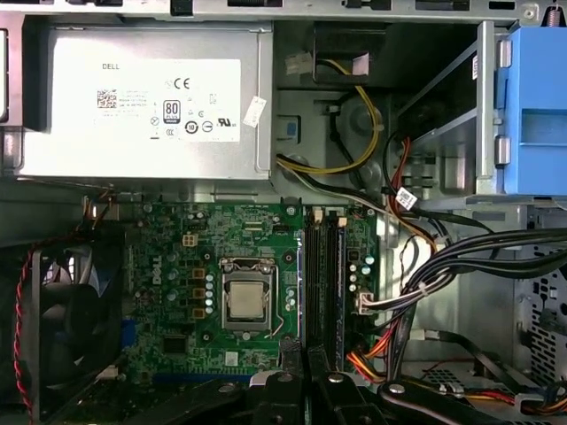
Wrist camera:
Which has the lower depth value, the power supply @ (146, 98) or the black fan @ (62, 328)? the power supply
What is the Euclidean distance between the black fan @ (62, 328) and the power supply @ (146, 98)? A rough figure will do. approx. 14 cm
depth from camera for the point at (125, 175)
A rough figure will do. approx. 18 cm
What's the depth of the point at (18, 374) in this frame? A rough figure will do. approx. 17 cm
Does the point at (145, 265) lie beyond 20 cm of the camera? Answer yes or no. yes
